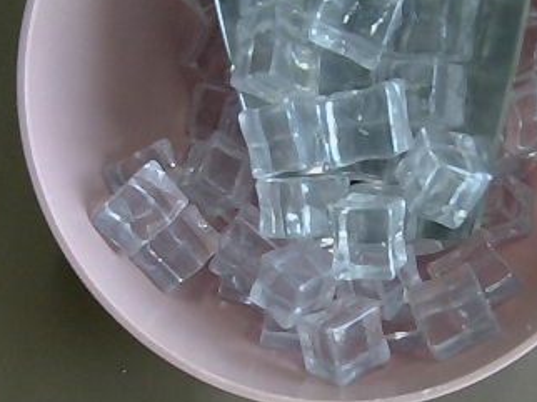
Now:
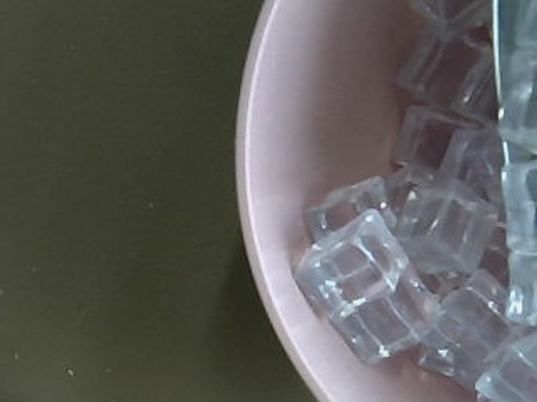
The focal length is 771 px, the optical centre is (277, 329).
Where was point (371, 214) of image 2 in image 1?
[149, 162]
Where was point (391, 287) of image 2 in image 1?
[168, 221]
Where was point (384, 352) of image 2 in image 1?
[179, 282]
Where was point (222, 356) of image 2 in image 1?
[64, 315]
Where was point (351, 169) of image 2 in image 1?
[148, 137]
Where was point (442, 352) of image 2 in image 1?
[233, 280]
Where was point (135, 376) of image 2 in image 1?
out of view
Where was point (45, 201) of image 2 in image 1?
out of view
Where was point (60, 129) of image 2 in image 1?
out of view
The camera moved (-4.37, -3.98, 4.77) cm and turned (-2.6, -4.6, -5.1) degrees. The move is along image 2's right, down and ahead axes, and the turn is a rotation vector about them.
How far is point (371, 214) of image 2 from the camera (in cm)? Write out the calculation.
Same point in image 1: (149, 162)
Lens distortion: small
Corrected for the turn = (149, 162) rotated by (2.6, 4.6, 5.1) degrees = (228, 119)
Disparity in x = 228 - 371 = -143 px
Pixels from centre = 228 - 277 = -49 px
Depth = (focal length · move right - pixels from centre · move ahead) / disparity = (771 · (-4.37) - (-49) · 4.77) / (-143) = (-3369.27 - (-233.73)) / (-143) = -3135.54 / (-143) = 21.9 cm
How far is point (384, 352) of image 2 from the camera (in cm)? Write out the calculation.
Same point in image 1: (179, 282)
Lens distortion: small
Corrected for the turn = (179, 282) rotated by (2.6, 4.6, 5.1) degrees = (247, 241)
Disparity in x = 247 - 384 = -137 px
Pixels from centre = 247 - 277 = -30 px
Depth = (focal length · move right - pixels from centre · move ahead) / disparity = (771 · (-4.37) - (-30) · 4.77) / (-137) = (-3369.27 - (-143.1)) / (-137) = -3226.17 / (-137) = 23.5 cm
